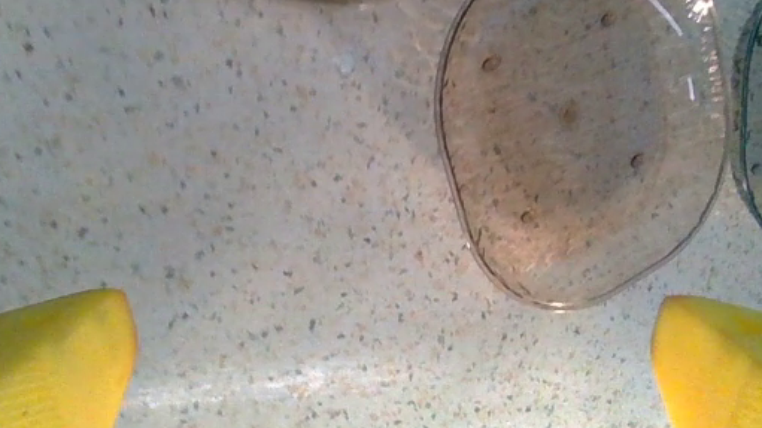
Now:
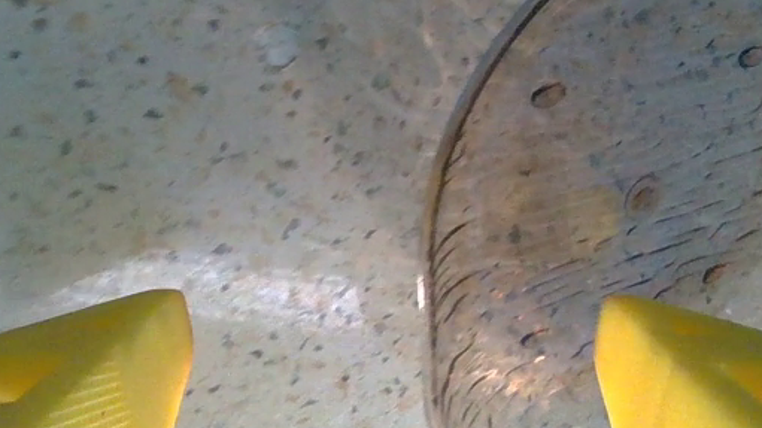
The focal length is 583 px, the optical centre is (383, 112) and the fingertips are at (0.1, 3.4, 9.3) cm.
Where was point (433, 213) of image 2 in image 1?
[443, 142]
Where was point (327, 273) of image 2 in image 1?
[395, 186]
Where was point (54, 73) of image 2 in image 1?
[247, 95]
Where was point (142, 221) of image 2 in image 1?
[296, 166]
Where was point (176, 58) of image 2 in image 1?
[299, 78]
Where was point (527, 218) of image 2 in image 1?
[501, 138]
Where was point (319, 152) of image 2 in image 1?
[376, 116]
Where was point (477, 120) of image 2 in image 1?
[454, 84]
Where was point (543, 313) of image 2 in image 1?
[530, 199]
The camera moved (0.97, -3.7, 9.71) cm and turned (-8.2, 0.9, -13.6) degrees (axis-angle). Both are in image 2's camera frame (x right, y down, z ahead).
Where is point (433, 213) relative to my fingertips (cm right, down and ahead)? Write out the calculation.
Match in image 1: (443, 142)
Lens distortion: small
Without the rotation = (443, 142) rotated by (8.2, -0.9, 13.6) degrees = (435, 71)
Shift in y = 71 - 213 = -142 px
Pixels from centre = 71 - 112 = -41 px
Depth = (focal length · move down - pixels from centre · move ahead) / shift = (583 · (-3.7) - (-41) · 9.71) / (-142) = (-2157.1 - (-398.11)) / (-142) = -1758.99 / (-142) = 12.4 cm
Right of the camera = (x - centre x) · depth / focal length = (433 - 383) · 12.4 / 583 = 1.1 cm
Down from the camera = (y - centre y) · depth / focal length = (213 - 112) · 12.4 / 583 = 2.1 cm
Offset = (right, down, depth) - fingertips = (1.1, 2.1, 12.4) - (0.1, 3.4, 9.3) = (1.0, -1.3, 3.1) cm
Between the fingers? no
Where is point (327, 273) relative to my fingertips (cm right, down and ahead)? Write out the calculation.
Match in image 1: (395, 186)
Lens distortion: small
Without the rotation = (395, 186) rotated by (8.2, -0.9, 13.6) degrees = (378, 103)
Shift in y = 103 - 273 = -170 px
Pixels from centre = 103 - 112 = -9 px
Depth = (focal length · move down - pixels from centre · move ahead) / shift = (583 · (-3.7) - (-9) · 9.71) / (-170) = (-2157.1 - (-87.39)) / (-170) = -2069.71 / (-170) = 12.2 cm
Right of the camera = (x - centre x) · depth / focal length = (327 - 383) · 12.2 / 583 = -1.2 cm
Down from the camera = (y - centre y) · depth / focal length = (273 - 112) · 12.2 / 583 = 3.4 cm
Offset = (right, down, depth) - fingertips = (-1.2, 3.4, 12.2) - (0.1, 3.4, 9.3) = (-1.3, 0.0, 2.9) cm
Between the fingers? no
